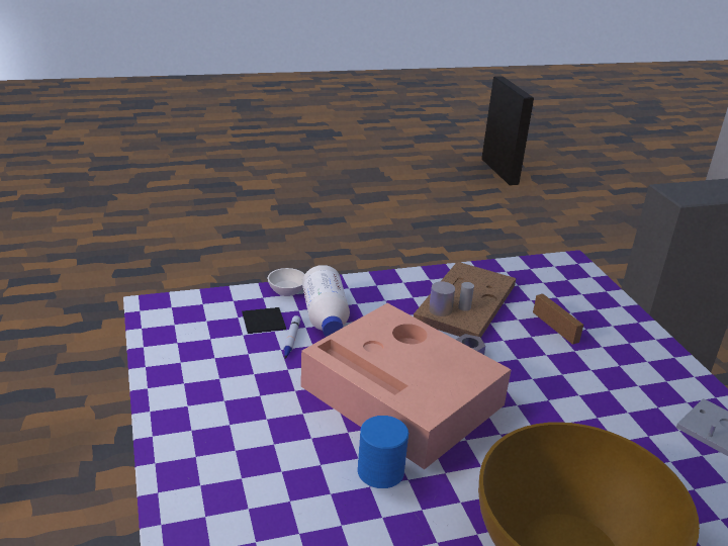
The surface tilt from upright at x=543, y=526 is 90 degrees.
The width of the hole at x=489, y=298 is 2.4 centimetres.
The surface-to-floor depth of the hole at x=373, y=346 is 0.5 centimetres.
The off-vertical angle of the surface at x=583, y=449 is 19 degrees.
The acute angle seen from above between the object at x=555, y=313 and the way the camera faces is 31 degrees.
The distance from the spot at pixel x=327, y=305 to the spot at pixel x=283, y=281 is 16.4 centimetres.
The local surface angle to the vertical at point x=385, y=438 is 90 degrees.
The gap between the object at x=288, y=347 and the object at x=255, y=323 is 0.6 centimetres.
